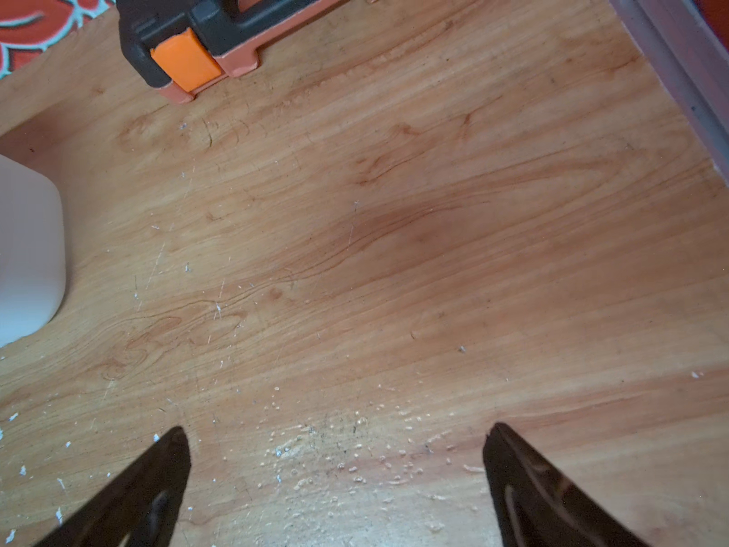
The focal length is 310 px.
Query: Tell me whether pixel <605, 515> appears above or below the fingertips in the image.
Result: Pixel <605, 515> appears below the fingertips in the image.
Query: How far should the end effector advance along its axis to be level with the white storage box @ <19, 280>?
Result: The white storage box @ <19, 280>: 13.8 centimetres.
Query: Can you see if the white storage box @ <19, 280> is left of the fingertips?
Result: yep
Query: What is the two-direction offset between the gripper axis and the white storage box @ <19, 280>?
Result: Shift 24.3 centimetres left and 2.4 centimetres down.
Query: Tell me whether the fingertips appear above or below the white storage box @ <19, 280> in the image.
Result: The fingertips appear below the white storage box @ <19, 280> in the image.
